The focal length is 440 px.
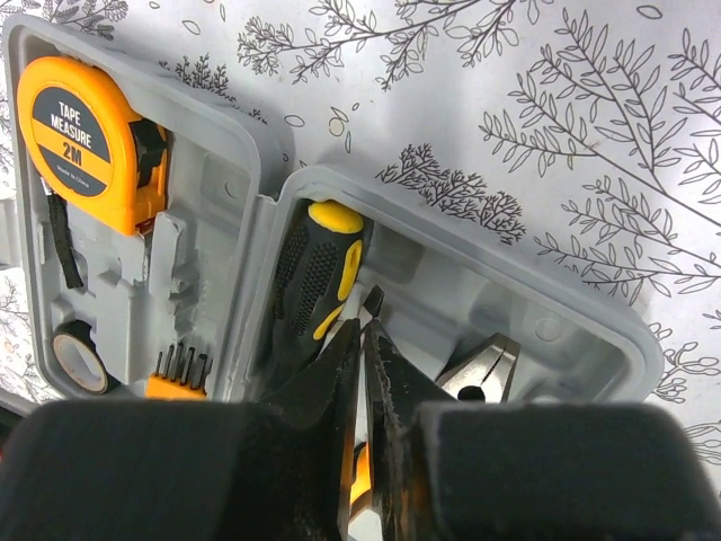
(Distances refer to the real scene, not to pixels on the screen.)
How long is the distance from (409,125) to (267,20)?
5.9 centimetres

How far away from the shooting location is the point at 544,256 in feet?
0.450

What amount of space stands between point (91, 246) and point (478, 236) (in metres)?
0.180

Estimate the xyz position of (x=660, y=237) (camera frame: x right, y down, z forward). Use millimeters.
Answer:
(83, -11, 122)

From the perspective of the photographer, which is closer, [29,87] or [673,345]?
[673,345]

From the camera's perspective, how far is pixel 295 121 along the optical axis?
0.154 meters

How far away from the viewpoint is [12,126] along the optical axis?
0.190 metres

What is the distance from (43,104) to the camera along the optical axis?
0.161 meters

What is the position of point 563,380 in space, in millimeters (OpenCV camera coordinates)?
(67, 35, 148)

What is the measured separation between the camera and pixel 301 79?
0.148m

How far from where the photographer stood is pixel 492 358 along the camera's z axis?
140 millimetres

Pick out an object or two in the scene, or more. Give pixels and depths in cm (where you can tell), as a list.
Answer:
- orange tape measure (87, 133): 15.8 cm
- black-and-yellow screwdriver (312, 275): 14.1 cm
- small black ring (74, 355)

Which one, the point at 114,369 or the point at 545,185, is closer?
the point at 545,185

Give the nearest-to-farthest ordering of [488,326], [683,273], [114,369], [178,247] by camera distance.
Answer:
[683,273], [488,326], [178,247], [114,369]

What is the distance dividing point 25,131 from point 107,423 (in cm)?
19.1

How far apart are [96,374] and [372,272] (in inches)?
6.92

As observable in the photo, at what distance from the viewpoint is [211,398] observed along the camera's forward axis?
0.193m

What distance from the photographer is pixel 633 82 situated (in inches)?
4.40
